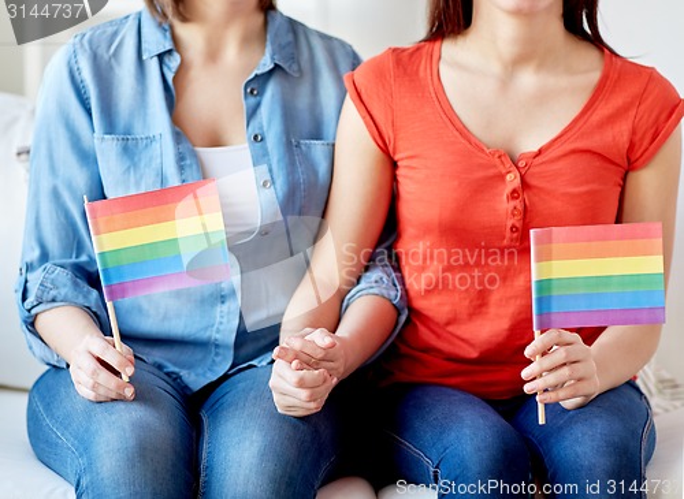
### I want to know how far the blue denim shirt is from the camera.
1.91 m

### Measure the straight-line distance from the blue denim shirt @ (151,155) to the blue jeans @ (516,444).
0.57 m

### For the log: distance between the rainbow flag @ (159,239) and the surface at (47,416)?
0.26 m

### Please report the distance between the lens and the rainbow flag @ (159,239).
1.75 m

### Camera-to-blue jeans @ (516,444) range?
1.75 m

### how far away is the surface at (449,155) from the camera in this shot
1.87 m

